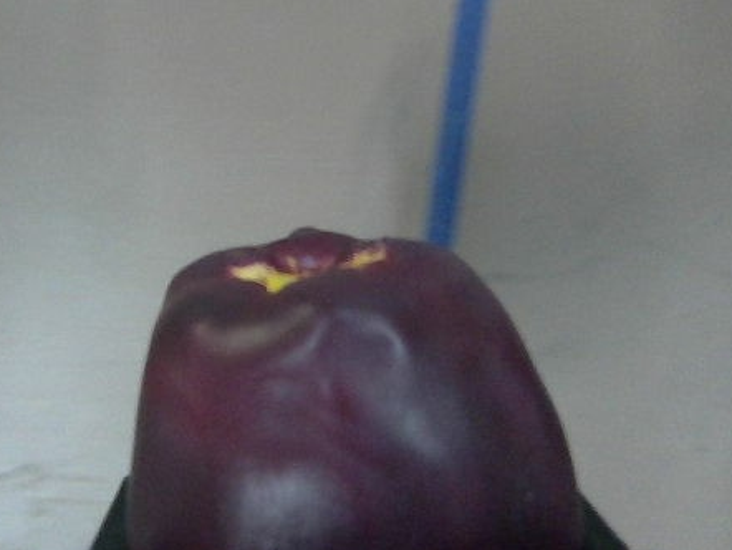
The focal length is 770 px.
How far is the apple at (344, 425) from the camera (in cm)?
12.2
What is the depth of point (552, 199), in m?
0.24
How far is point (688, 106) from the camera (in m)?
0.24
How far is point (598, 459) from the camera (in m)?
0.25
